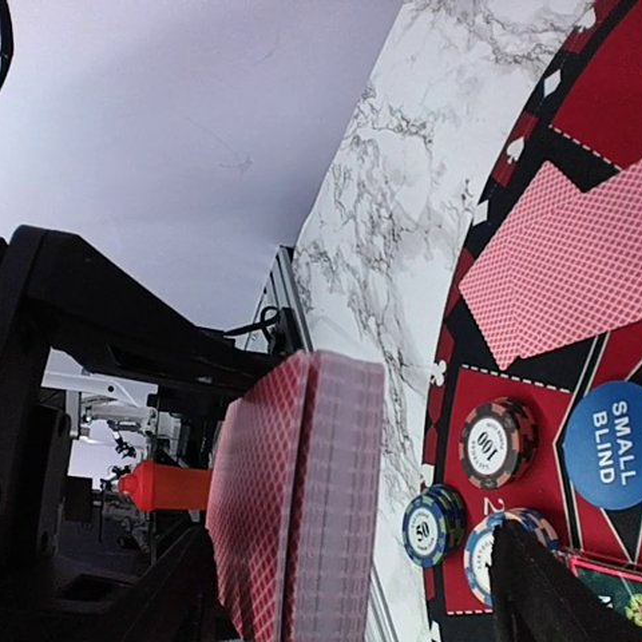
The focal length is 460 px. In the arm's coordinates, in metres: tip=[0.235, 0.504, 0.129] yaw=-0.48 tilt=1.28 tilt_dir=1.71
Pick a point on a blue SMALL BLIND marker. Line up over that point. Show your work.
Blue SMALL BLIND marker: pixel (618, 442)
Where the gripper would land: (355, 551)
Gap right in the picture ≈ 0.005 m
Gap up in the picture ≈ 0.027 m
Picture right, in the arm's axes = (cos(yaw), sin(yaw)) = (cos(-0.48), sin(-0.48)) = (0.887, -0.462)
Picture up, in the arm's axes = (-sin(yaw), cos(yaw)) = (0.462, 0.887)
Move = gap right * picture right + gap up * picture up = 0.005 * (0.887, -0.462) + 0.027 * (0.462, 0.887) = (0.017, 0.022) m
New position = tip + move = (0.235, 0.504) + (0.017, 0.022) = (0.252, 0.526) m
Distance to move = sqrt(0.017^2 + 0.022^2) = 0.028 m
Lined up to begin with (within 0.02 m)? 0.028 >= 0.02, so no
